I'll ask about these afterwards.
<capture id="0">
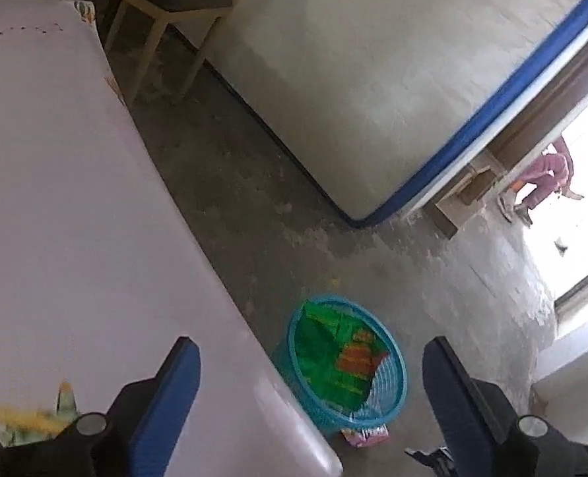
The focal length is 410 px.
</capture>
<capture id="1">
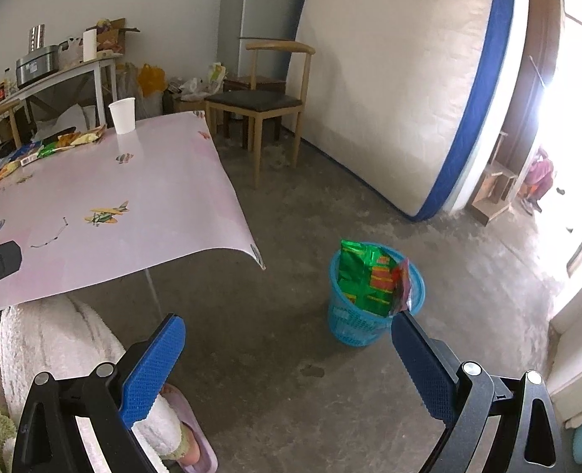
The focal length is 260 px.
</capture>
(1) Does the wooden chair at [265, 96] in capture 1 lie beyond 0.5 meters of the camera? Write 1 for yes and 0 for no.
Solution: 1
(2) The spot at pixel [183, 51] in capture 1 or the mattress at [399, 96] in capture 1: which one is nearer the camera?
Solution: The mattress at [399, 96] in capture 1.
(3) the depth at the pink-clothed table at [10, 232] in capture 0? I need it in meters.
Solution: 0.20 meters.
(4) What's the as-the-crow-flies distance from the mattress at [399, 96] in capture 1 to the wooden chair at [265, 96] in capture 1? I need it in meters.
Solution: 0.67 meters.
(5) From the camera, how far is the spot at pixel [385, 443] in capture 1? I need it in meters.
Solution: 0.48 meters.
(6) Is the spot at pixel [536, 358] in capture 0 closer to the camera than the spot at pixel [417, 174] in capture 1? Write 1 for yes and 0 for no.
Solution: 0
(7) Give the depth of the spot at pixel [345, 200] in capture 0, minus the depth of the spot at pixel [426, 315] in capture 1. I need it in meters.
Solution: 0.53 meters.
